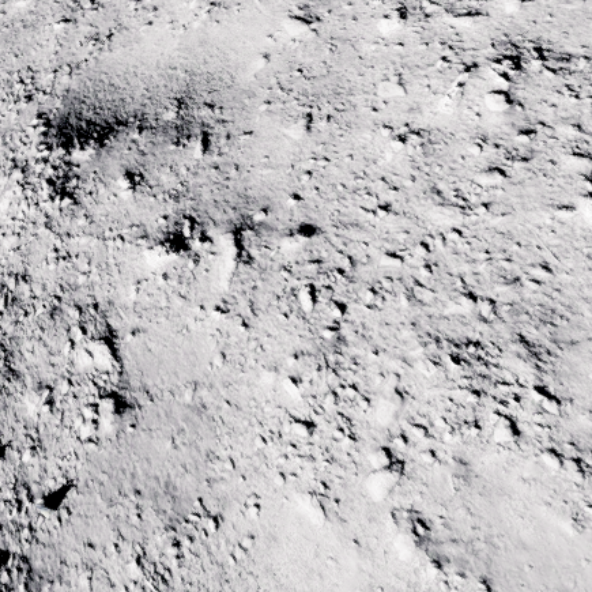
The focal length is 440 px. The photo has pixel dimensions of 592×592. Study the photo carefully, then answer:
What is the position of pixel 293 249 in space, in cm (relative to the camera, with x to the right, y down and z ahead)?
(0, -13, 123)

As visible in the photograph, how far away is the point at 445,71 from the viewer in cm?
125

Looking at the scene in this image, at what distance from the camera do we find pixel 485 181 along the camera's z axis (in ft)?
3.52

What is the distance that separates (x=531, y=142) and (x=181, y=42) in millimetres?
1483

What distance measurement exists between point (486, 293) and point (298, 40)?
45.7 inches

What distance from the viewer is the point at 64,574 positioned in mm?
1171

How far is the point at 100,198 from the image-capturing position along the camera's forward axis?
166 cm

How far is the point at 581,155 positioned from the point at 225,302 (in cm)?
98

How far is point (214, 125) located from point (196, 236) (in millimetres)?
442

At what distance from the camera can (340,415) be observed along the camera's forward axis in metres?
1.02

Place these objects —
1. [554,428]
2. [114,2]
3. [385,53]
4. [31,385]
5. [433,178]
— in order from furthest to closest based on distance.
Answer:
1. [114,2]
2. [31,385]
3. [385,53]
4. [433,178]
5. [554,428]

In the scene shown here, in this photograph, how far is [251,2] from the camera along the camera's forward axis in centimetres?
178

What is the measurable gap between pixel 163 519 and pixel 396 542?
588 mm

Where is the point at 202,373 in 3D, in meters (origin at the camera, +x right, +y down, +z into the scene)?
(-0.25, 0.21, 1.21)

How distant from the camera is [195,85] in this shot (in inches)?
67.1

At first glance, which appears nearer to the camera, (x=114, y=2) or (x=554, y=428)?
(x=554, y=428)

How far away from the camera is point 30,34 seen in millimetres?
2474

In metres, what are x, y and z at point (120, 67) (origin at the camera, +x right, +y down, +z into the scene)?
(-0.76, -1.00, 1.97)

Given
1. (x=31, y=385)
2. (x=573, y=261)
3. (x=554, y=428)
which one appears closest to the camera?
(x=554, y=428)

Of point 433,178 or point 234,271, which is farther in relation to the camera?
point 234,271

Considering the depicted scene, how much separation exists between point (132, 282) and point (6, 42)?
6.78 feet

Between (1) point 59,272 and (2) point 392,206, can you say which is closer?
(2) point 392,206

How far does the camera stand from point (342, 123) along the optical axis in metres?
1.33
